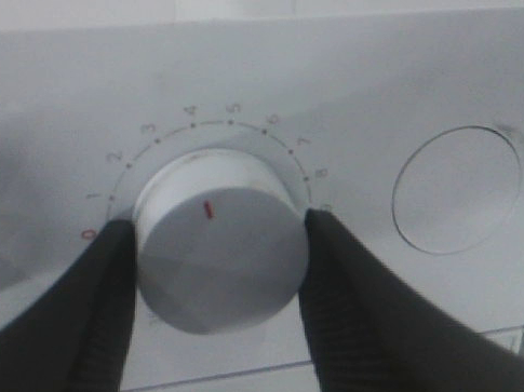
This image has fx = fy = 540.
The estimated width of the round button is 35 mm.
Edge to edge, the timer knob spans 33 mm.
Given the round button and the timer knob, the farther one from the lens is the round button.
